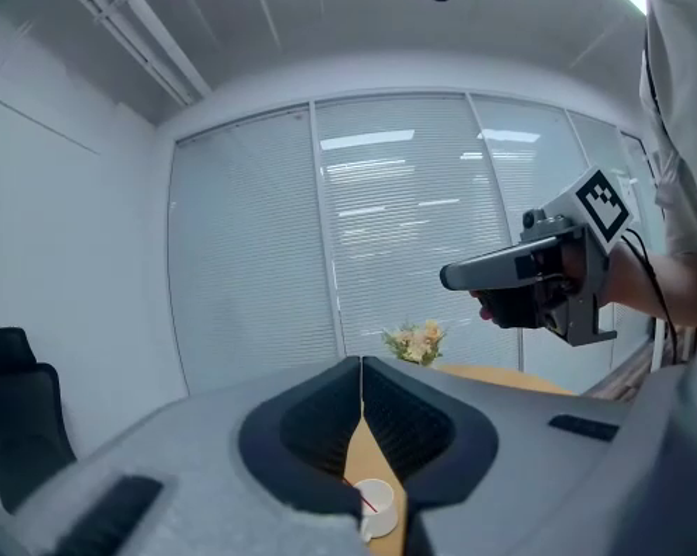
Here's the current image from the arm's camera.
Input: At what distance from the camera does the spot at (396, 181) appear, in mm? No need to be exact. Write numbers in words.
Output: One thousand one hundred ten millimetres
Input: Give the depth of the spot at (236, 302) relative to the camera. [mm] No need to be exact. Write numbers in words.
Output: One thousand one hundred eighty-two millimetres
Input: depth from camera for the spot at (222, 166)
[mm] No need to be exact. Write numbers in words.
Output: One thousand one hundred sixty-four millimetres
Input: depth from camera for the spot at (336, 222)
[mm] No need to be exact. Write numbers in words.
Output: One thousand one hundred thirty-three millimetres
Input: the depth at the spot at (512, 121), in mm? No need to be exact. Write numbers in words.
Output: One thousand fifty millimetres
Input: I want to know how far the spot at (512, 121) is from the spot at (236, 302). [mm] No need to be exact. Write numbers in words.
Output: Two thousand two hundred fifty-seven millimetres
